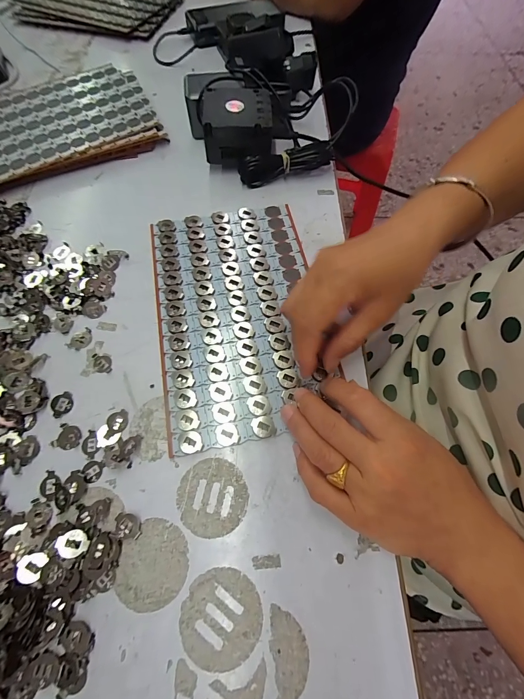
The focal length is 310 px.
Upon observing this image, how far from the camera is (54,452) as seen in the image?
249 mm

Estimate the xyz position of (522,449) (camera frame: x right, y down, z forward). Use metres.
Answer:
(0.151, 0.058, 0.181)

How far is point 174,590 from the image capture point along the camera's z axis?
21.4cm

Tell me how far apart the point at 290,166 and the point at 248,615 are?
422 mm

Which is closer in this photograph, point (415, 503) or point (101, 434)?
point (415, 503)

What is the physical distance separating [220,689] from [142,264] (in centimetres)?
34.5

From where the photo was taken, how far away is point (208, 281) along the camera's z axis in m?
0.314

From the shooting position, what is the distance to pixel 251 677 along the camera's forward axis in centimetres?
19.5

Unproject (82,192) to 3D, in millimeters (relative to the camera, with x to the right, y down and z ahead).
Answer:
(-215, -187, 373)

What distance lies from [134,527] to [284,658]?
130 mm

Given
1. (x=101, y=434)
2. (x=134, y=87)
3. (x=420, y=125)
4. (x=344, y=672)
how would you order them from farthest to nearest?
(x=420, y=125) → (x=134, y=87) → (x=101, y=434) → (x=344, y=672)

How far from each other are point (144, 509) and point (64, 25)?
789 millimetres

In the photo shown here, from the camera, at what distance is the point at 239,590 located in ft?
0.700

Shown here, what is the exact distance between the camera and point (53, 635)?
7.81 inches

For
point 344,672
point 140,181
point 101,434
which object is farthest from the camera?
point 140,181

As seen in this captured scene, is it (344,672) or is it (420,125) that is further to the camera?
(420,125)

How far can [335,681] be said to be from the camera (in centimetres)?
19.4

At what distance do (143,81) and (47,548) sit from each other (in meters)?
0.586

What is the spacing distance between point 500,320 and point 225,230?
263 millimetres

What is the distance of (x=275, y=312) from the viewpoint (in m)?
0.299

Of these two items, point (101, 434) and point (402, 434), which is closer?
point (402, 434)

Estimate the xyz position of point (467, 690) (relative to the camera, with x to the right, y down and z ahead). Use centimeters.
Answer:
(50.0, 82.7, 75.6)

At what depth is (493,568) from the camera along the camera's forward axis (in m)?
0.186
